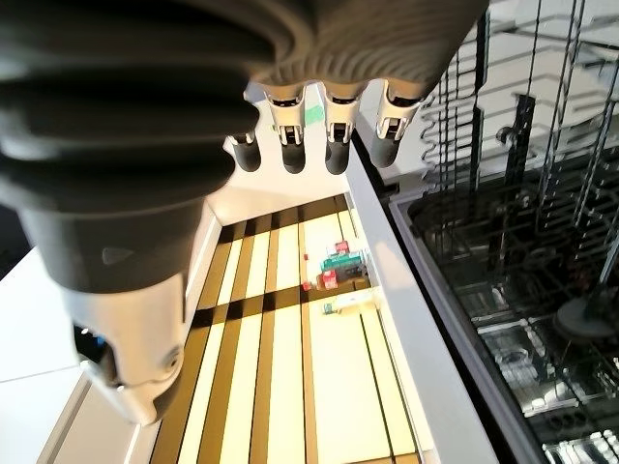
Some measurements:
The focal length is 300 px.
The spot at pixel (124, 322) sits 6.8 cm from the camera.
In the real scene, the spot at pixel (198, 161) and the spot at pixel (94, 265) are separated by 2.9 cm, point to point.
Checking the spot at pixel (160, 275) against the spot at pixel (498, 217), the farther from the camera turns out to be the spot at pixel (498, 217).
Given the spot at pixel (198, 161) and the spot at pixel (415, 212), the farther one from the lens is the spot at pixel (415, 212).
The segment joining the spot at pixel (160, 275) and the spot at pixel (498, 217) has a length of 64.5 cm.
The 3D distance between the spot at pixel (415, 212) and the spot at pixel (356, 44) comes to 53.7 cm.
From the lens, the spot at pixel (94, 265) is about 6.0 cm away.
